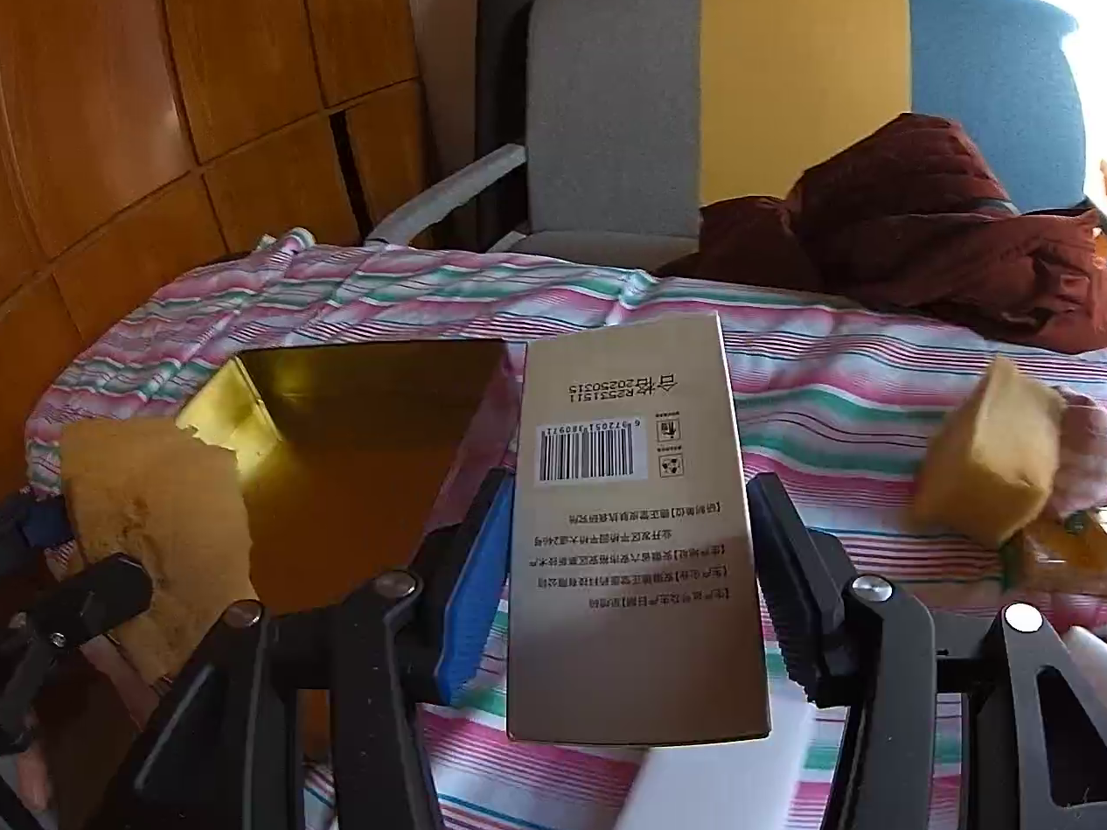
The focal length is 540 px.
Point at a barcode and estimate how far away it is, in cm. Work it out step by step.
Pixel: (592, 450)
Opposite edges: (538, 452), (645, 449)
Span in the image = sqrt((645 - 538)**2 + (452 - 449)**2) = 107 px
Real span ~ 2.3 cm
Depth = focal length * real span / span in the image = 540 * 2.3 / 107 = 11.6 cm
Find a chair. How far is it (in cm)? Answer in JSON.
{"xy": [801, 93], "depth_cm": 83.5}
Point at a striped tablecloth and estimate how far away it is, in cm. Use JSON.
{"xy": [853, 390], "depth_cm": 34.8}
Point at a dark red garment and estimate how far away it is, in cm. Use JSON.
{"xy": [923, 224], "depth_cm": 37.1}
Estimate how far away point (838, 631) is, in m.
0.070
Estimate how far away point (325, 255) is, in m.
0.654
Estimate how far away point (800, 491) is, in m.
0.293
